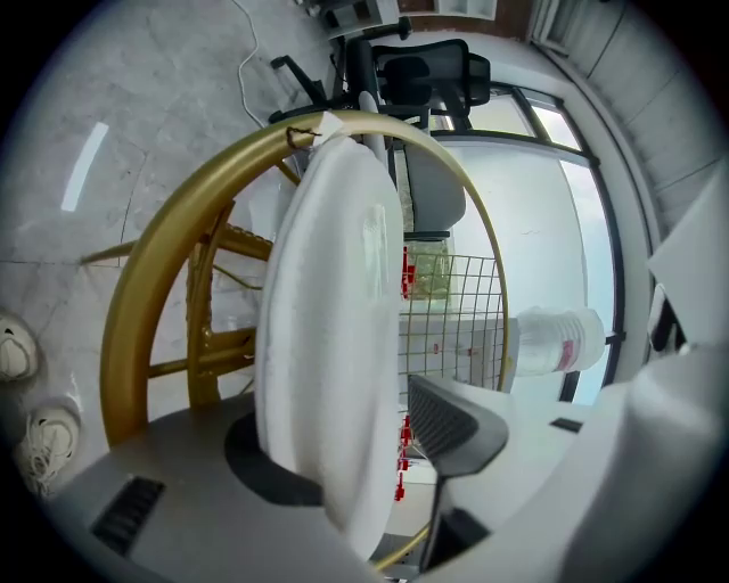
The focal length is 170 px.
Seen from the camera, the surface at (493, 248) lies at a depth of 12 in.
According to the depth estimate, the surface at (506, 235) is 40 in from the camera.
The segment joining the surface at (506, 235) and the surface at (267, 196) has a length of 58 in.
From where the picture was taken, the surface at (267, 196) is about 22 in away.
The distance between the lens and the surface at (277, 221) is 25 in.
